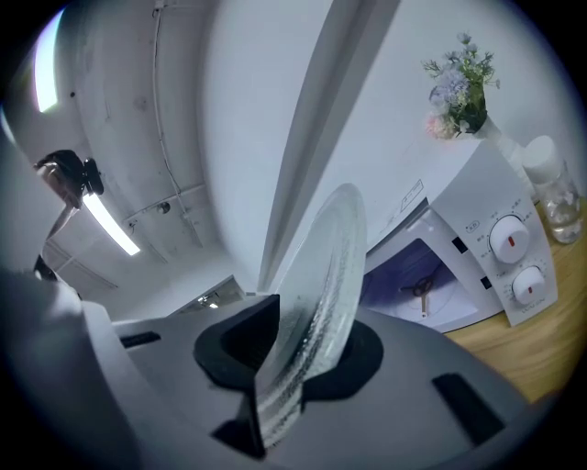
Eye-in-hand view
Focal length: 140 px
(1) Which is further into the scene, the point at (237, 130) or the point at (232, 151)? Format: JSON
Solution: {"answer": "point at (232, 151)"}
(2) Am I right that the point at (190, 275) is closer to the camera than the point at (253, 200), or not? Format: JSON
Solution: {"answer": false}
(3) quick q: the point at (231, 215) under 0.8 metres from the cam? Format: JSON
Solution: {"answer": false}
